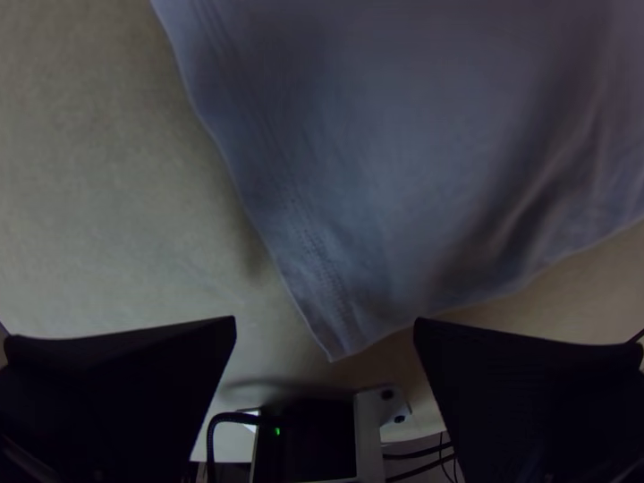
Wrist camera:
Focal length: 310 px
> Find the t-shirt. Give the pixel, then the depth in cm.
(416, 151), 9.7 cm
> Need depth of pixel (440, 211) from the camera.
Roughly 10.8 cm
